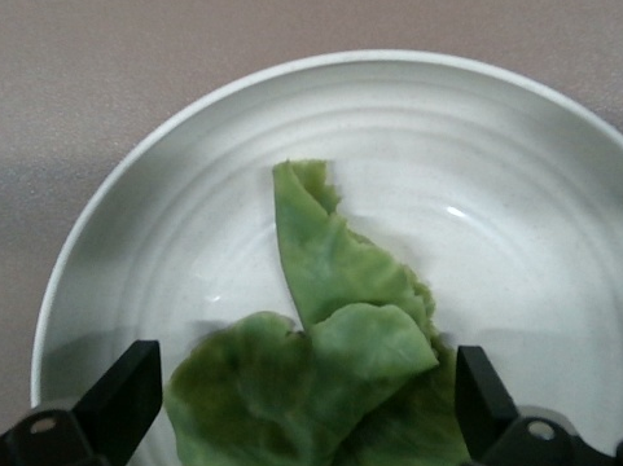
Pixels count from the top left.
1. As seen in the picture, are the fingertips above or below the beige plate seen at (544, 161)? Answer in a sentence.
In the picture, the fingertips are below the beige plate seen at (544, 161).
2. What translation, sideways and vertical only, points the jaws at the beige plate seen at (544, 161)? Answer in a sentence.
It needs 68mm to the right and 69mm up.
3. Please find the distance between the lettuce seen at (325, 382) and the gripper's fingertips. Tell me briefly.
22mm, roughly.
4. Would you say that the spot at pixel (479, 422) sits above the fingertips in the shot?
No.
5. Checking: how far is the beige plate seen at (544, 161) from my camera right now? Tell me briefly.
Depth: 142mm.
